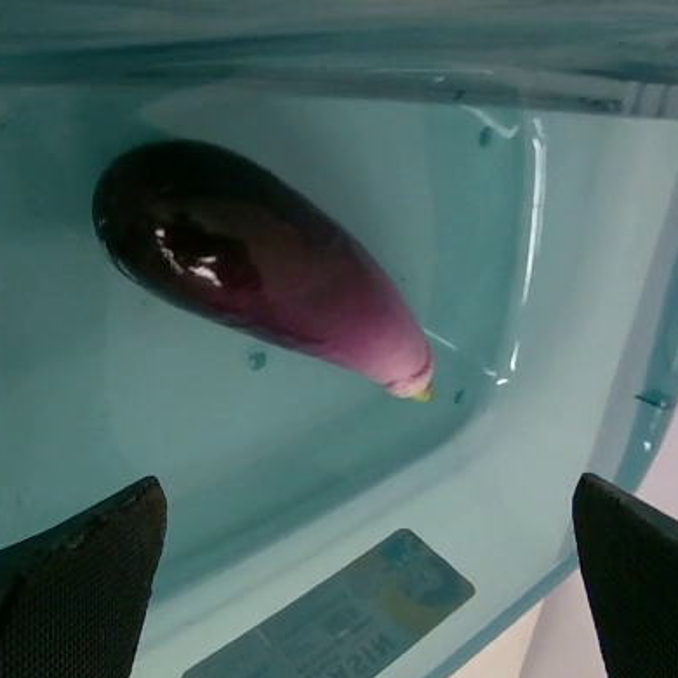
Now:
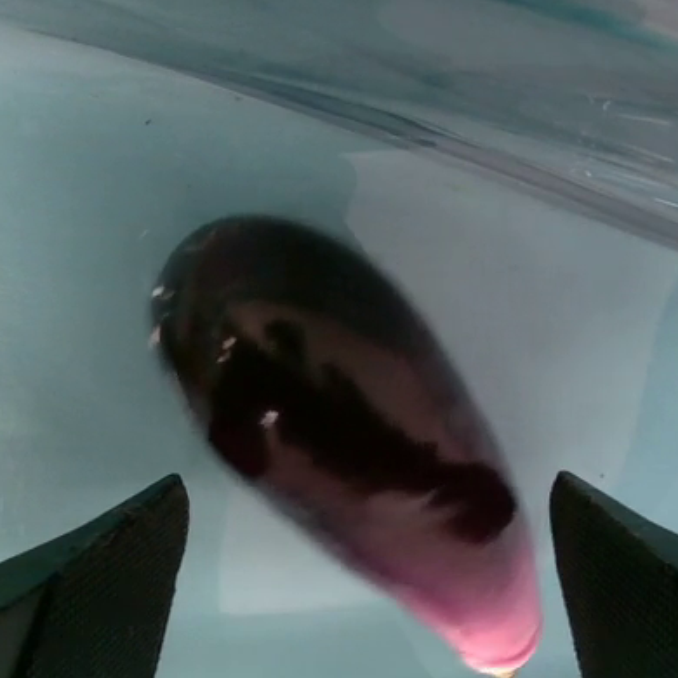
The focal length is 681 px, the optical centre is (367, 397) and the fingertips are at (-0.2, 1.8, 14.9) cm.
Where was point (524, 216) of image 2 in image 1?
[314, 106]
